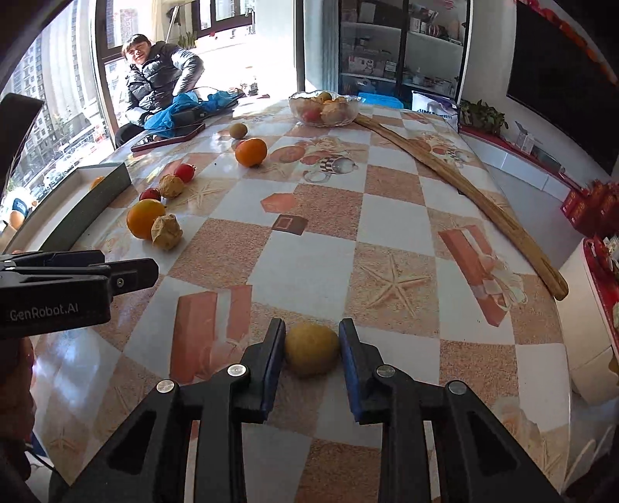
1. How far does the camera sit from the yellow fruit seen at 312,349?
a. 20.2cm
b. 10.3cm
b. 10.3cm
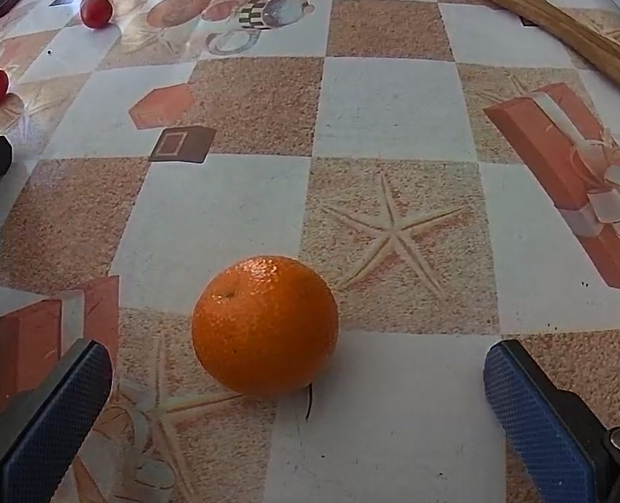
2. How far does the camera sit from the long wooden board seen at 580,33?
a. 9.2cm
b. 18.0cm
b. 18.0cm
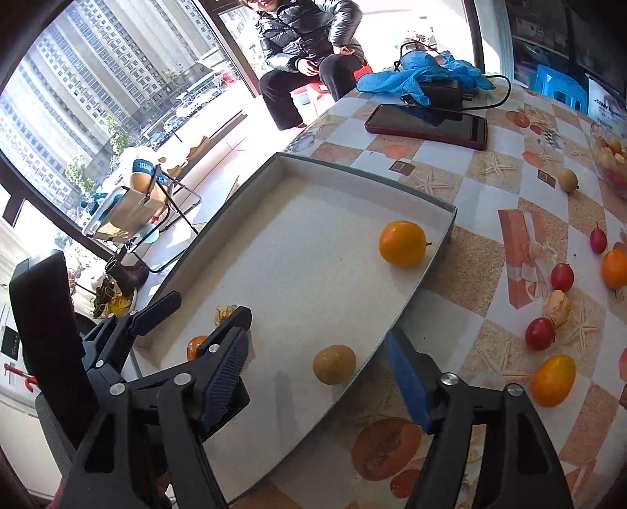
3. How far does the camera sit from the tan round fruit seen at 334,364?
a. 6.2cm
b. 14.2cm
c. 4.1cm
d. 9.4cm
b. 14.2cm
